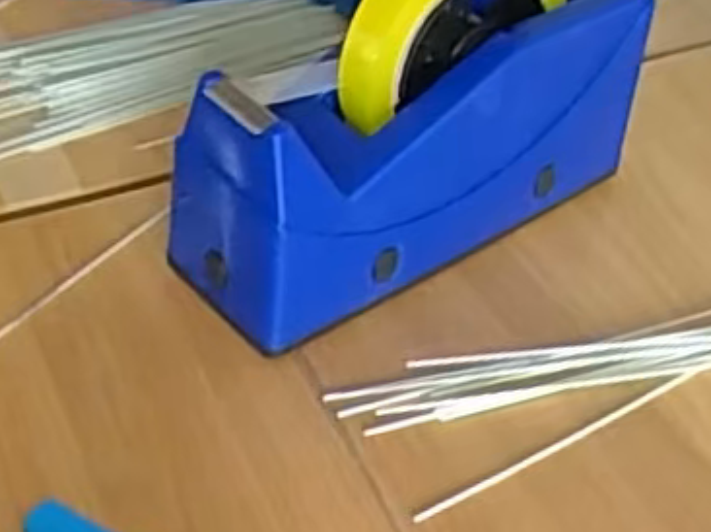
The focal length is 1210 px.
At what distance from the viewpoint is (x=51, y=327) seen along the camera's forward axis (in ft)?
1.505

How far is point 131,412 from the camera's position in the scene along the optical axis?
0.432 m

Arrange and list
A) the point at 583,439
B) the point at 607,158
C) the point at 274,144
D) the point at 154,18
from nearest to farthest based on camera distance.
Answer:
the point at 274,144 < the point at 583,439 < the point at 607,158 < the point at 154,18

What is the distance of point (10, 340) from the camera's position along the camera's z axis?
45.1cm

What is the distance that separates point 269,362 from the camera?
44.9 centimetres

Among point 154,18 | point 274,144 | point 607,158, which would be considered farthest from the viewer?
point 154,18

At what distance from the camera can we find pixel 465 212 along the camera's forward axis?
482 millimetres

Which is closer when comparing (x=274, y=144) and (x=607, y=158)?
(x=274, y=144)

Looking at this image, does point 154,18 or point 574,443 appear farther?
point 154,18

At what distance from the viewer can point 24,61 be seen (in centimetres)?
57.7

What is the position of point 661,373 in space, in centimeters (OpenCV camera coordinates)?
(11.7, 4.1, 46.5)

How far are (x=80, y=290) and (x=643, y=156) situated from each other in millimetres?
272

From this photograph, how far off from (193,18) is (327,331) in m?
0.240

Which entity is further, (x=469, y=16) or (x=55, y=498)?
(x=469, y=16)

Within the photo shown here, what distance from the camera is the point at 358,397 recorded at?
443 mm

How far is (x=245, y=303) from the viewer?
442mm

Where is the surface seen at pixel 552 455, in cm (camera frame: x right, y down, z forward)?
(7.0, 6.7, 43.2)

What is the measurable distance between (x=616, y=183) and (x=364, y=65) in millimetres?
168

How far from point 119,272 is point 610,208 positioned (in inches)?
8.73

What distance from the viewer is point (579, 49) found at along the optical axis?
0.475 metres

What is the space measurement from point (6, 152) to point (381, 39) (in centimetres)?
20.0

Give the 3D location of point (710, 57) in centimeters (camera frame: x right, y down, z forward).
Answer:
(19.1, -11.2, 65.2)

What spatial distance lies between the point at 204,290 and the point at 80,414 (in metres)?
0.068
